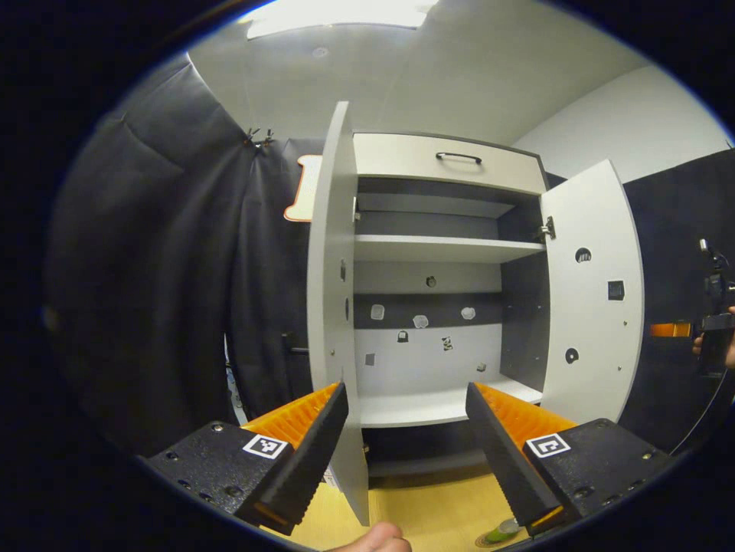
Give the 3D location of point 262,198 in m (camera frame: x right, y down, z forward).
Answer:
(-0.397, -0.319, 0.805)

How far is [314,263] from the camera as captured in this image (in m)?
0.213

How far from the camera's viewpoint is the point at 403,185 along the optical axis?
21.18 inches

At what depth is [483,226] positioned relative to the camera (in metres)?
0.765

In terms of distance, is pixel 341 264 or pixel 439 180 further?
pixel 439 180

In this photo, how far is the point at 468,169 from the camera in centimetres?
48.7

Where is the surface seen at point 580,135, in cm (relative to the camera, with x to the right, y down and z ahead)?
(149.4, -123.2, 97.8)

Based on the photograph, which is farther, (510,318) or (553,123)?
(553,123)

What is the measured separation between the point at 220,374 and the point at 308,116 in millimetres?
2219

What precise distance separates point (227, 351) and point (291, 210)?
0.567 metres

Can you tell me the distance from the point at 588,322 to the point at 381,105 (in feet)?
7.189

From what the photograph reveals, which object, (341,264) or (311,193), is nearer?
(341,264)

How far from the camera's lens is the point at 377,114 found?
173.3 centimetres

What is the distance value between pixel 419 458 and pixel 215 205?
99.8cm

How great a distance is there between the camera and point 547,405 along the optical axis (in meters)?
0.389

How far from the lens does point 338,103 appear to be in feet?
0.811

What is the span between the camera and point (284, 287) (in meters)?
0.784
